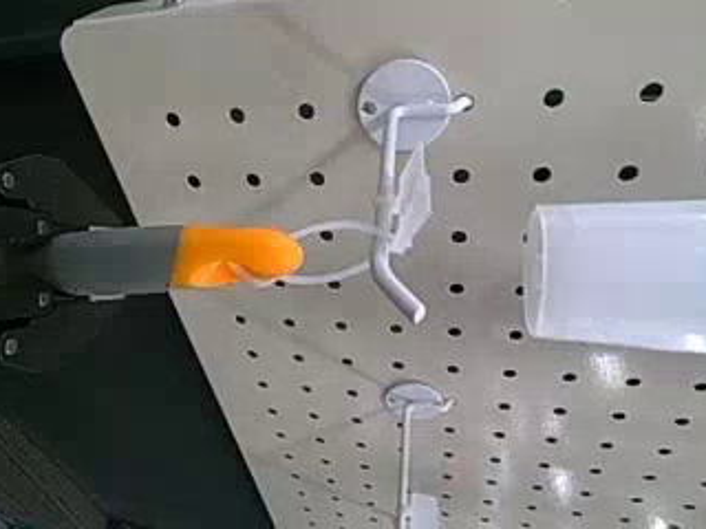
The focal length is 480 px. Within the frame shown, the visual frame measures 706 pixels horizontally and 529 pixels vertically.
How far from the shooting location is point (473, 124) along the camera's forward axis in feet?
0.579

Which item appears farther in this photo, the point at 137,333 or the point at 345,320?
the point at 137,333

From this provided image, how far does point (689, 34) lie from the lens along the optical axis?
150 millimetres

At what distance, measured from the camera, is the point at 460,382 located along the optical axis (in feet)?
0.874

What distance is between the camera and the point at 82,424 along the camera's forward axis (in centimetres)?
42.0

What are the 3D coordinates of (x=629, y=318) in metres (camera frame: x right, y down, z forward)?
(0.052, 0.010, 0.094)

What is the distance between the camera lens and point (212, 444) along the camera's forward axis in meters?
0.401

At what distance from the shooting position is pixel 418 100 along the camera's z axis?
170mm

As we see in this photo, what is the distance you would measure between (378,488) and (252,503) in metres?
0.178

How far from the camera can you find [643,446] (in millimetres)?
275

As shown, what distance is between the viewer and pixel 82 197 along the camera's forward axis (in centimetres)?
12.8

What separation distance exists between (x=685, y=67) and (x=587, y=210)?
9.4 centimetres

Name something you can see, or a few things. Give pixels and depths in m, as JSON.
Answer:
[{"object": "handle", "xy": [102, 261], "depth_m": 0.111}, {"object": "white pegboard hook", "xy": [389, 179], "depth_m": 0.134}]

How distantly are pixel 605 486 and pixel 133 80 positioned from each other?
13.62 inches

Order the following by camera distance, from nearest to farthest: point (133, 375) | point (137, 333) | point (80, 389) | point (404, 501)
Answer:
1. point (404, 501)
2. point (137, 333)
3. point (133, 375)
4. point (80, 389)

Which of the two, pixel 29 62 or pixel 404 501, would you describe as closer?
pixel 29 62

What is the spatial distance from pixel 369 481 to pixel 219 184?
0.257 meters

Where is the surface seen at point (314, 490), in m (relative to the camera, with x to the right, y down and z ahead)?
(-0.032, 0.183, 0.381)
